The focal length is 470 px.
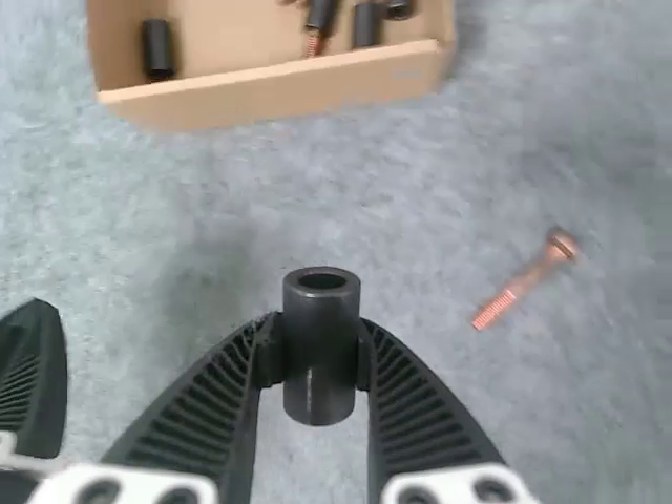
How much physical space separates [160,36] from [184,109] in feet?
0.218

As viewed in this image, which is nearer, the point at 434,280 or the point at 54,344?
the point at 54,344

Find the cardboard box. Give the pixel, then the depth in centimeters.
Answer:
(261, 83), 25.0 centimeters

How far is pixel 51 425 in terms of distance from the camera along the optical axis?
7.55 inches

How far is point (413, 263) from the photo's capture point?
29.4cm

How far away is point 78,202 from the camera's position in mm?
330

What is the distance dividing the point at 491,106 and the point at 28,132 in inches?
12.54

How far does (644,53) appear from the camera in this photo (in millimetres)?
278

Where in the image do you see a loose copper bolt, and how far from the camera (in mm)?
[523, 284], 276 mm

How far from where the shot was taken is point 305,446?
301 mm

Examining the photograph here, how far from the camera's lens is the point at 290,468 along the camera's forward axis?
0.302 meters

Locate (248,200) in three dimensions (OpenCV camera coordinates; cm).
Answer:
(-6.5, -3.5, 31.2)

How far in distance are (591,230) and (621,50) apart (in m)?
0.108

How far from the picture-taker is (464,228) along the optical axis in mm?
290

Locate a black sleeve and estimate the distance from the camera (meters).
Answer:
(320, 303), 0.114 meters

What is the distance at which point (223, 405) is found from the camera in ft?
0.307

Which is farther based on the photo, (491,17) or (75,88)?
(75,88)

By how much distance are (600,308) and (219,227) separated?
9.44 inches

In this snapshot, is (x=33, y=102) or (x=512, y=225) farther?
(x=33, y=102)

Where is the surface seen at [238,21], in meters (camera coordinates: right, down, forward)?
(-0.071, -0.154, 0.316)
